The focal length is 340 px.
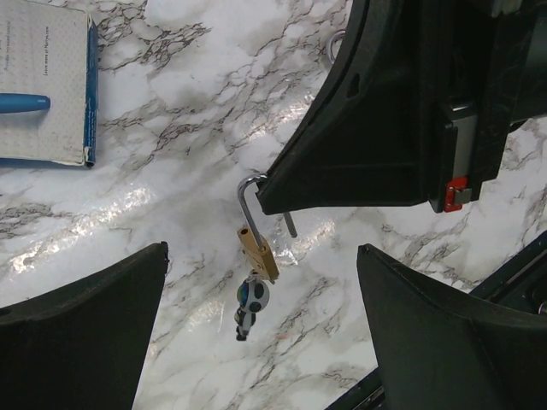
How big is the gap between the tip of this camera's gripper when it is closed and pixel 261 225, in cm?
16.7

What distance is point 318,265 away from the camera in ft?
1.093

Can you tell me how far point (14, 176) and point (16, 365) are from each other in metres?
0.254

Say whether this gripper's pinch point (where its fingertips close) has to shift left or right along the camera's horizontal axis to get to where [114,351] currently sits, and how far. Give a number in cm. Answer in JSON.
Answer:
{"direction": "left", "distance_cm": 4.3}

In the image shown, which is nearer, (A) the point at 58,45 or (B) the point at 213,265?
(A) the point at 58,45

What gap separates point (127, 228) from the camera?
11.10 inches

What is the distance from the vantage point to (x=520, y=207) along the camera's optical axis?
41.3cm

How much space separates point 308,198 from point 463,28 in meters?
0.094

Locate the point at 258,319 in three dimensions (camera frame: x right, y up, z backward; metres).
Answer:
(-0.016, -0.104, -0.315)

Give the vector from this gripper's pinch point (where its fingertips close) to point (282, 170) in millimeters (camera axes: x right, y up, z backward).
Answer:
(10, 37, -13)

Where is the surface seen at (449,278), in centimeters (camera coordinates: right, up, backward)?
(19.9, -7.9, -38.1)

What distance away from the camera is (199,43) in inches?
11.79

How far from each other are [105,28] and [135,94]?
2.29 inches

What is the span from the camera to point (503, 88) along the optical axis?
0.337ft

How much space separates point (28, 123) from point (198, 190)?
132 millimetres

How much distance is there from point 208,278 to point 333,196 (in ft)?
0.575

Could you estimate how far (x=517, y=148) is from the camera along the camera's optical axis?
41.1 cm

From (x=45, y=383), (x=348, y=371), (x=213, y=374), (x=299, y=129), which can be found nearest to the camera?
(x=45, y=383)

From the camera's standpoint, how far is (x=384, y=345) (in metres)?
0.113

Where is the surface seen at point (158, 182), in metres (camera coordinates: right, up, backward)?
(-0.102, 0.023, -0.289)

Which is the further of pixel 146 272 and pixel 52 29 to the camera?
pixel 52 29

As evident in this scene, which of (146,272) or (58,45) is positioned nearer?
(146,272)

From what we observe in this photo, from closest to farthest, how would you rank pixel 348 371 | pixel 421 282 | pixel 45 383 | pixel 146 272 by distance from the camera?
pixel 45 383 < pixel 421 282 < pixel 146 272 < pixel 348 371

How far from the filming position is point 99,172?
0.276m

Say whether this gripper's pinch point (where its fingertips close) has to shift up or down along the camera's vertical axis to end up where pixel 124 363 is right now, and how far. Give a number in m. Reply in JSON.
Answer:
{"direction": "down", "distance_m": 0.031}

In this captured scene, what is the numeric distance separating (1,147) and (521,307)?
551 millimetres

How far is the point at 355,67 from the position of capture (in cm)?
12.5
